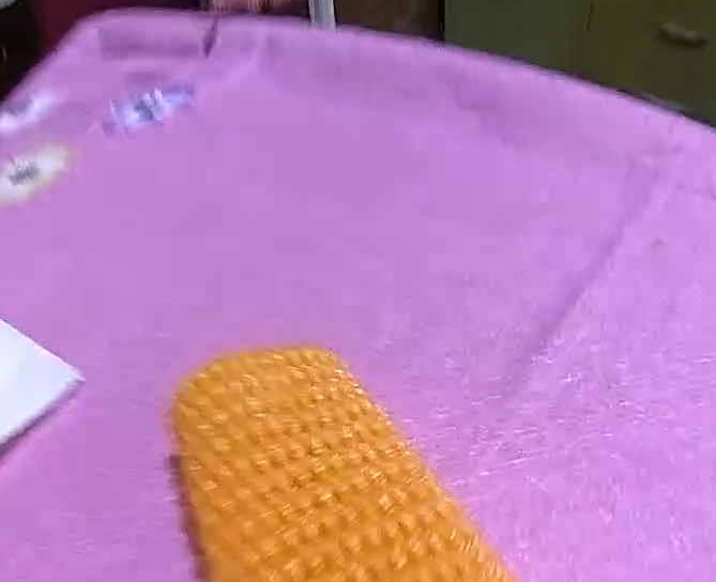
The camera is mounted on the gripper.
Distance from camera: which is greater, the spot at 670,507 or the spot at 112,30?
The spot at 112,30.
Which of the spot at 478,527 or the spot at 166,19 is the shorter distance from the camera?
The spot at 478,527.
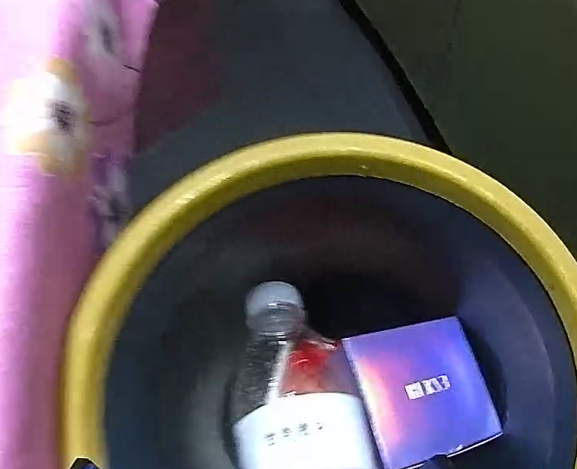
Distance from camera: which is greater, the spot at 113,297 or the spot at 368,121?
The spot at 368,121.
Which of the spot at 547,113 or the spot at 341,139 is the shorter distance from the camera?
The spot at 341,139.
